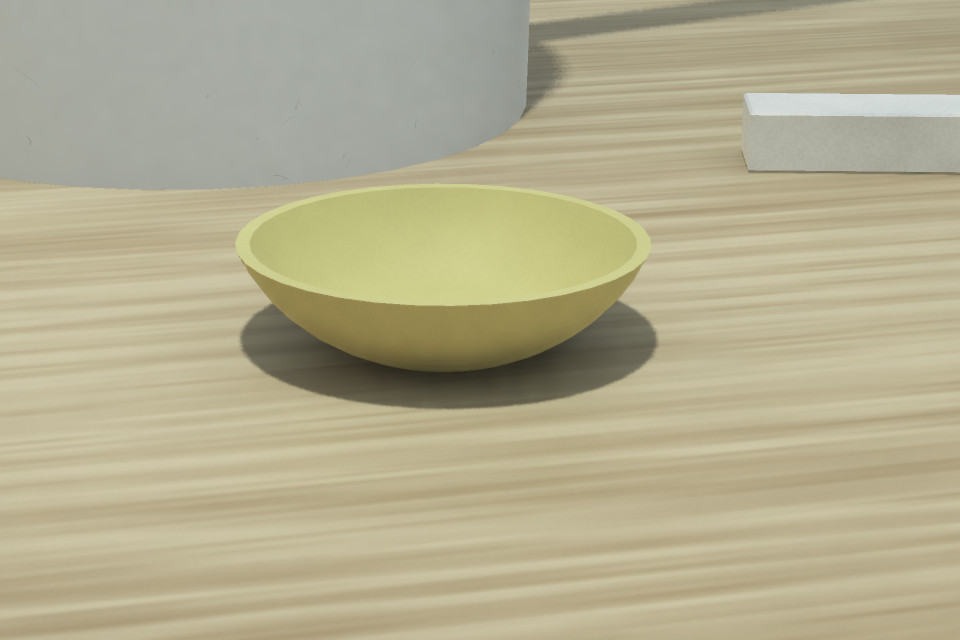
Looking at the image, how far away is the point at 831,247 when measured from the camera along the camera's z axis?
1.979 feet

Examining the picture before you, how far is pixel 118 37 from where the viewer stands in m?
0.63

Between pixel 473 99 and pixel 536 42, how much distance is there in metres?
0.14

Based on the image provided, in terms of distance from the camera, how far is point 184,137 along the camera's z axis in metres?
0.64

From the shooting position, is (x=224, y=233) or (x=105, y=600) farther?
(x=224, y=233)

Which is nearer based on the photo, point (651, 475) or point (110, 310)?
point (651, 475)

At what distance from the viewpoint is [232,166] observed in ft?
2.13

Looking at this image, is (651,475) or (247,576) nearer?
(247,576)

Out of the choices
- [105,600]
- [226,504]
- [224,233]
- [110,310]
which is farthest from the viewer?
[224,233]

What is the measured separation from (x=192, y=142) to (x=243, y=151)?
0.01 meters

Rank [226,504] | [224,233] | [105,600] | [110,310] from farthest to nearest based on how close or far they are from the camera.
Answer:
[224,233], [110,310], [226,504], [105,600]

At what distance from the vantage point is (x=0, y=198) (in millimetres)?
640

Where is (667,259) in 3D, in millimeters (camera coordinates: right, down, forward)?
(45, -14, 593)

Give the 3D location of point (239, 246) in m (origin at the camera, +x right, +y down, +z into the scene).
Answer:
(-0.051, -0.015, 0.525)

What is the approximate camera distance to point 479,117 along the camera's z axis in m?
0.69

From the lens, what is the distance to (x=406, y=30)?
65.8 cm

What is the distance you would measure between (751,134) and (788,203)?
0.03 meters

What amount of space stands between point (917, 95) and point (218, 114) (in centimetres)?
19.1

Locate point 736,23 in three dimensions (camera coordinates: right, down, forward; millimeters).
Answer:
(87, -101, 847)

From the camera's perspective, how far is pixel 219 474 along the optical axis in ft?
1.52

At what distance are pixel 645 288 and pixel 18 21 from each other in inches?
7.24

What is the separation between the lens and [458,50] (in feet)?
2.21

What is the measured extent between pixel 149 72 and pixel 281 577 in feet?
0.81
